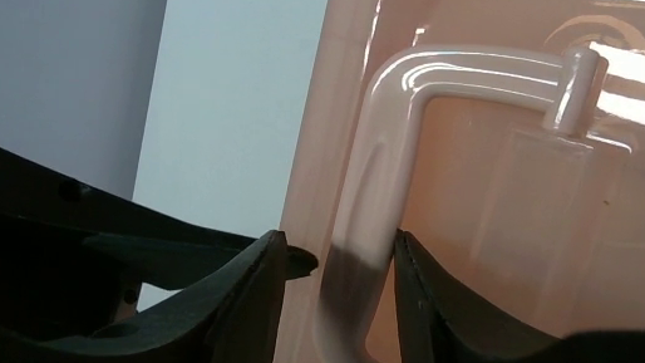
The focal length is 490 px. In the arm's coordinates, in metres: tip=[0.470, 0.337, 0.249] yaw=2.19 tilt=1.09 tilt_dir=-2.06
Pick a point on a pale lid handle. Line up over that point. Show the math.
Pale lid handle: pixel (373, 181)
Spot straight below the gripper: (353, 240)
Gap right in the image ≈ 0.008 m
Gap up in the image ≈ 0.019 m
Image right, in the arm's axes = (cos(yaw), sin(yaw)) = (cos(2.19), sin(2.19)) = (-0.580, 0.814)
Image up, in the arm's axes = (-sin(yaw), cos(yaw)) = (-0.814, -0.580)
Move = gap right · image right + gap up · image up = 0.008 · (-0.580, 0.814) + 0.019 · (-0.814, -0.580) = (-0.020, -0.005) m
New position = tip + move = (0.470, 0.337) + (-0.020, -0.005) = (0.450, 0.332) m
Length of the move = √((-0.020)² + (-0.005)²) = 0.021 m
Lined up before moving (within 0.02 m)? 0.021 ≥ 0.02, so no
